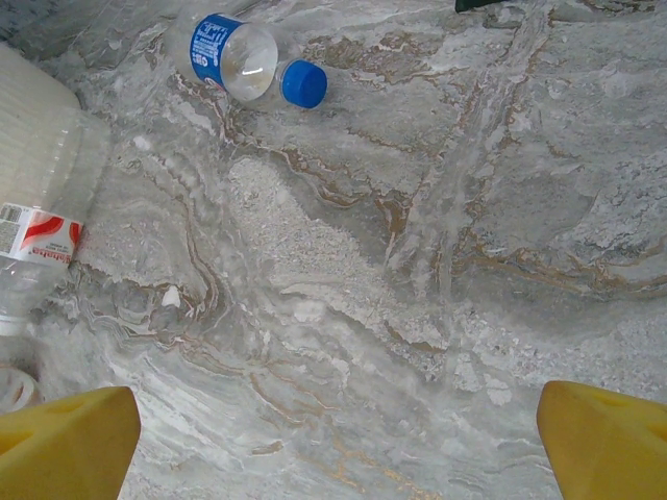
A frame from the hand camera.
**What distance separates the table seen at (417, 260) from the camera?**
It's roughly 25.0 cm from the lens.

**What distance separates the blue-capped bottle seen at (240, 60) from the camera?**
It's roughly 30.1 cm from the lens.

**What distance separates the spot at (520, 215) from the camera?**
It's roughly 22.9 cm from the lens.

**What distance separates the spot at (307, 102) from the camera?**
It's roughly 29.2 cm from the lens.

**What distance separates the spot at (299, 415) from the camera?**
It's roughly 25.8 cm from the lens.

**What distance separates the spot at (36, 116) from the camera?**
It's roughly 40.6 cm from the lens.

